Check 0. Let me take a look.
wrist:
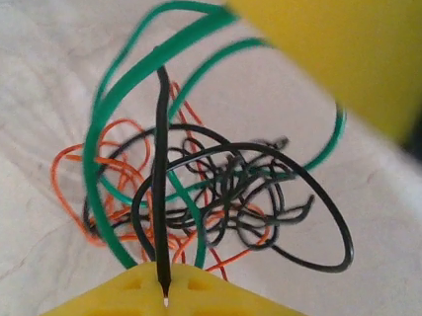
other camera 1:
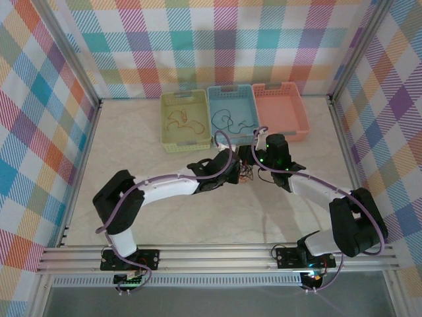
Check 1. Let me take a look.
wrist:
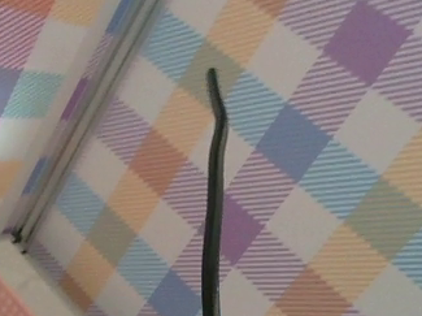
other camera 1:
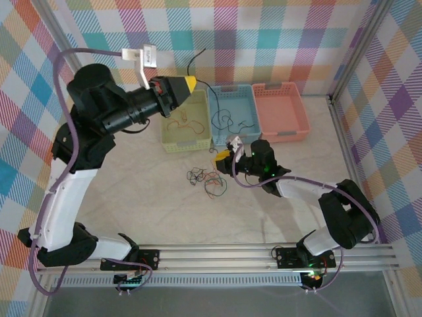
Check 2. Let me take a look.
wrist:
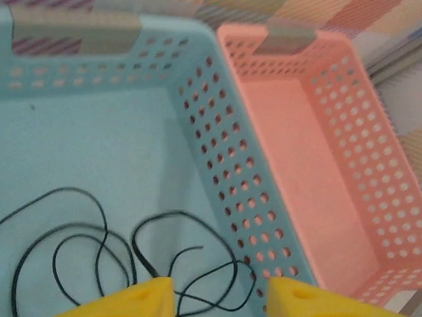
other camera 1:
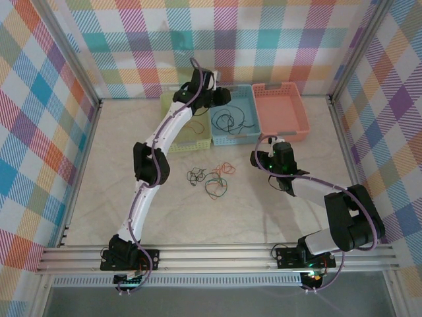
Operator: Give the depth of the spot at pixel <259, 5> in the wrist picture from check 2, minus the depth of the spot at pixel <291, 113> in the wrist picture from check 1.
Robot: -457 millimeters
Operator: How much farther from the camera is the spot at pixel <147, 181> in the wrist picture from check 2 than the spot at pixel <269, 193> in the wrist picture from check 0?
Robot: 65 millimeters
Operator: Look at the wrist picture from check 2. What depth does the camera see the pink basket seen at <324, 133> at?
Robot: 436 millimeters
